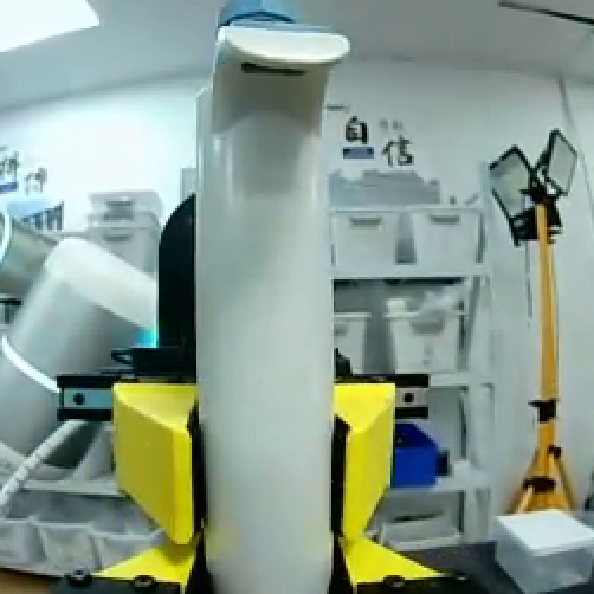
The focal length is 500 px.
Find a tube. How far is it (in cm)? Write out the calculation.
Position in the image: (266, 360)
Edge pixels: (196, 363), (331, 367)
Apparent span = sqrt((331 - 196)**2 + (367 - 363)**2) = 135 px
Physical span ~ 2.2 cm
Depth = focal length * physical span / apparent span = 500 * 2.2 / 135 = 8.1 cm
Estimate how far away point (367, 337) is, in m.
2.017
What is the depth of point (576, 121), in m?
2.280
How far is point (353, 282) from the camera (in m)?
2.220
